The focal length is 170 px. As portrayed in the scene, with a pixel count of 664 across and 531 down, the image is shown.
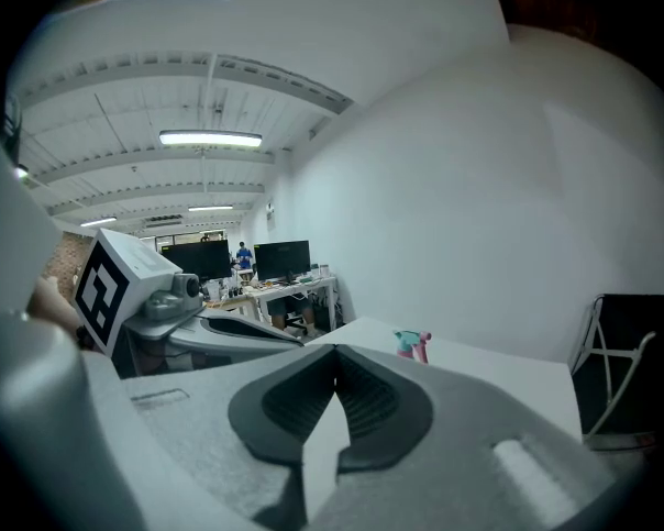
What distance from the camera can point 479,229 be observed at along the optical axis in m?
0.821

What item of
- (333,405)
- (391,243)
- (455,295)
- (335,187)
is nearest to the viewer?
(333,405)

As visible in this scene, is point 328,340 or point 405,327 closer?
point 328,340

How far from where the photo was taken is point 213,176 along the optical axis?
2.980m

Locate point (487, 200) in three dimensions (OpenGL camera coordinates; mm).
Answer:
(956, 397, -747)

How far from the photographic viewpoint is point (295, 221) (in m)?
2.704

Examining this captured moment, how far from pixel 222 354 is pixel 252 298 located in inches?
55.58

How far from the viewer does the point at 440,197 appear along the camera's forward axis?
0.985 meters

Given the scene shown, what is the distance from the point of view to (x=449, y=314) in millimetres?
1061

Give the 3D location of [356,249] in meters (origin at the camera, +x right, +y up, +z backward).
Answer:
(0.260, 0.173, -1.722)

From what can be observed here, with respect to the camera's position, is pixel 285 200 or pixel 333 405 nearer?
pixel 333 405

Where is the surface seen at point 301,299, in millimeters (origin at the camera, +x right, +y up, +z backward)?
(-374, -423, -2017)

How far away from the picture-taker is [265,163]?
2625 millimetres

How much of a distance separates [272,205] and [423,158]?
2665mm

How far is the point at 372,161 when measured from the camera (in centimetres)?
137.3

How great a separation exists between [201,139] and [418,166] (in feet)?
7.178

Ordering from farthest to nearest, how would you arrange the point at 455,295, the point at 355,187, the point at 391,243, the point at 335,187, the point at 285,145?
the point at 285,145, the point at 335,187, the point at 355,187, the point at 391,243, the point at 455,295

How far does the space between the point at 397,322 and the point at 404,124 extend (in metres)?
1.750

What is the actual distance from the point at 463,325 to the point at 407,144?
4.795 ft

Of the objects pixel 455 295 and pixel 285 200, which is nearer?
pixel 455 295

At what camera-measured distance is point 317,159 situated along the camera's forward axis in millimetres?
2016

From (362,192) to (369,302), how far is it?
112.4 centimetres

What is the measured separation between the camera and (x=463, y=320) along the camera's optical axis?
0.972m
